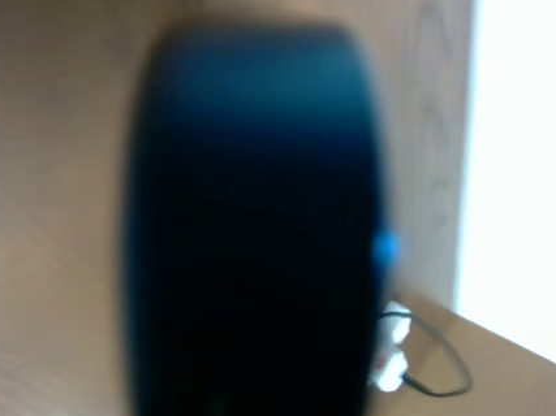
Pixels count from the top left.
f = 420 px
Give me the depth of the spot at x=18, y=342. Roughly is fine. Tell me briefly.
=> Around 0.19 meters.
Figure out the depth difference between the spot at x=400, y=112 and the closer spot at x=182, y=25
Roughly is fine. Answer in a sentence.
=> My estimate is 0.20 meters.
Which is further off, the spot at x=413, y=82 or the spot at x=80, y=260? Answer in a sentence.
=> The spot at x=413, y=82 is further.
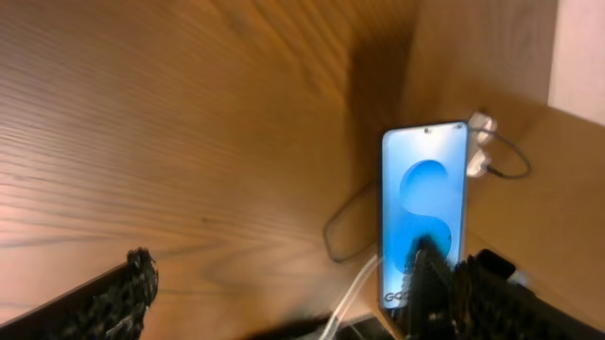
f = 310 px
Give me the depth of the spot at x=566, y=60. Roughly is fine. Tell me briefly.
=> Around 0.63 meters.
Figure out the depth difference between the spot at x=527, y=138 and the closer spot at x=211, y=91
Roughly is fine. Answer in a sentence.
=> My estimate is 0.65 meters.
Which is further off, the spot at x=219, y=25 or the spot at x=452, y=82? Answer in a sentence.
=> The spot at x=452, y=82 is further.
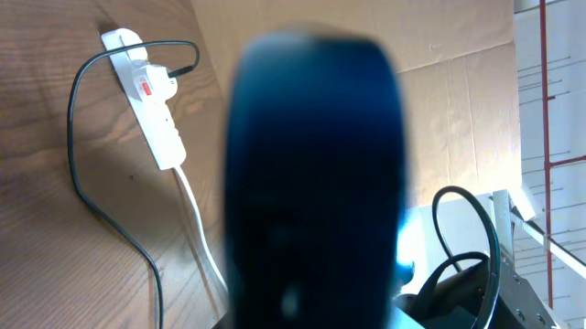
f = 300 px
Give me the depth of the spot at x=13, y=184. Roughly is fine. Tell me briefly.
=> Around 0.25 meters.
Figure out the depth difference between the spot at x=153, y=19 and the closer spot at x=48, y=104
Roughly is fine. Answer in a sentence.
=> My estimate is 0.27 meters.
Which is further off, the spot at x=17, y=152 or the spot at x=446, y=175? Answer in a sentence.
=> The spot at x=446, y=175 is further.
